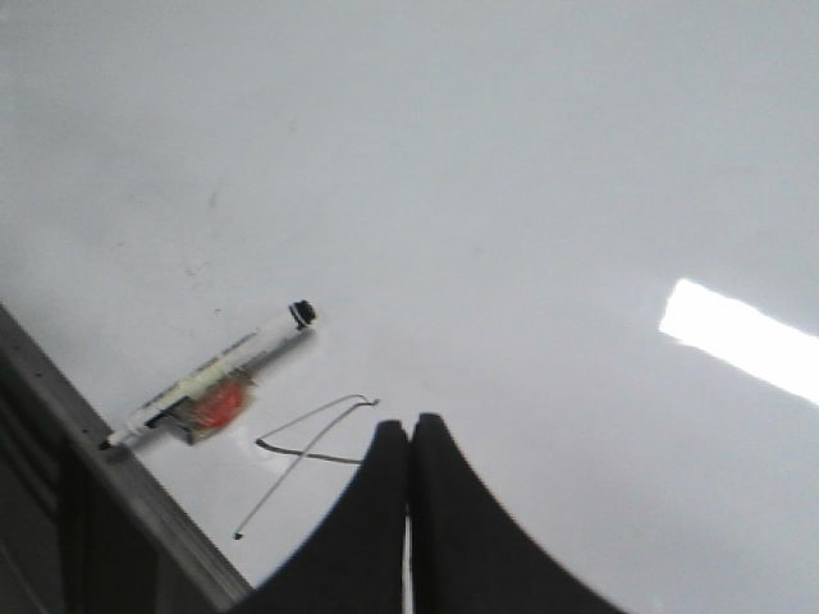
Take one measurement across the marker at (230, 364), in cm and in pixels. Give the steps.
True size ≈ 14.2 cm
Edges: (104, 449), (312, 309)
Size in pixels = sqrt((312 - 104)^2 + (449 - 309)^2) = 251 px
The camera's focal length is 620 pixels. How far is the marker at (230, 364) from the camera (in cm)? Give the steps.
Distance from the camera = focal length * true size / size in pixels = 620 * 14.2 / 251 = 35.1 cm
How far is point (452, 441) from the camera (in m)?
0.10
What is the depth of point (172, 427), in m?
0.36
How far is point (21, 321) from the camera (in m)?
0.44
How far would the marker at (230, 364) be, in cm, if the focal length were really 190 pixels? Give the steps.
Distance from the camera = focal length * true size / size in pixels = 190 * 14.2 / 251 = 10.7 cm
